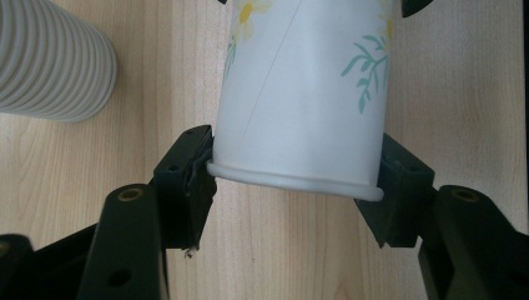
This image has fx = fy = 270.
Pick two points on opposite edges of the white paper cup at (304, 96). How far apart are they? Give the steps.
True span ~ 4.6 cm
Opposite edges: (222, 92), (384, 100)
Span in the image = sqrt((384 - 222)**2 + (100 - 92)**2) = 162 px
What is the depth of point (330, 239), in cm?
16.5
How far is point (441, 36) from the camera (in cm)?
15.8
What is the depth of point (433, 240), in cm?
7.1
